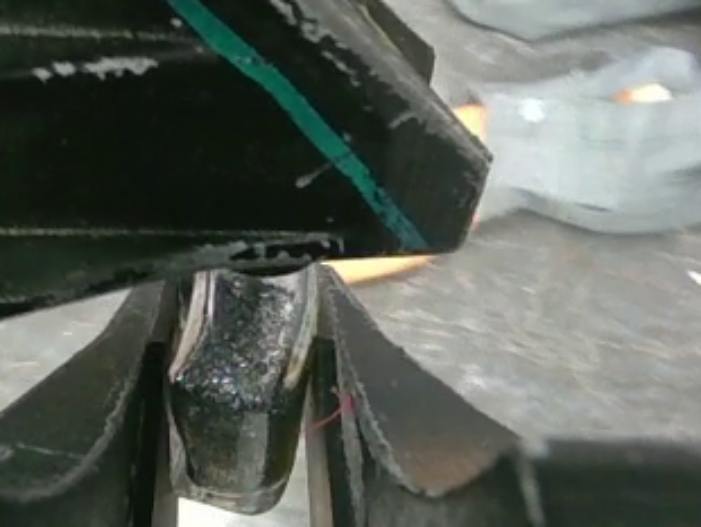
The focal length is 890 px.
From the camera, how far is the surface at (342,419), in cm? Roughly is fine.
That's 10 centimetres.

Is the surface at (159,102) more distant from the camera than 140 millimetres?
No

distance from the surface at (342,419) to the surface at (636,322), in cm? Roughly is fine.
Roughly 37 centimetres.

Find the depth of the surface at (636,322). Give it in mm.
442 millimetres from the camera.

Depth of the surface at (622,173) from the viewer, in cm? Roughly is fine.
Depth: 43 centimetres.

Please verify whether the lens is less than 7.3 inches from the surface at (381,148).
Yes

